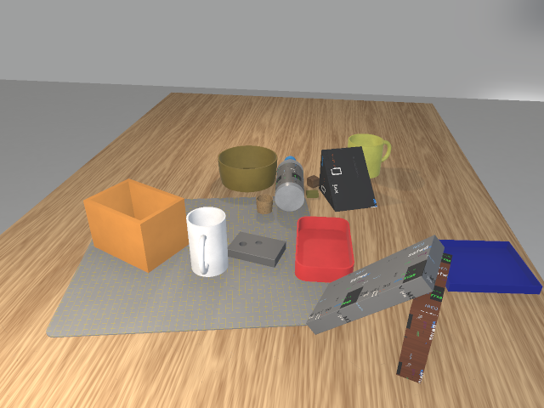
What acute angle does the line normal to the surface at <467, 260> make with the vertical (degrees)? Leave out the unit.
0
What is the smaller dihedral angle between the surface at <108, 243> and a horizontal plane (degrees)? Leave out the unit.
90
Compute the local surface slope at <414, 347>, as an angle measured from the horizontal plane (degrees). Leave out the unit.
90
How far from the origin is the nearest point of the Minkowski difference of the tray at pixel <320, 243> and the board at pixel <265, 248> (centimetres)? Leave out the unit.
2
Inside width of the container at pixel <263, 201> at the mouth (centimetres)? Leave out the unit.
3
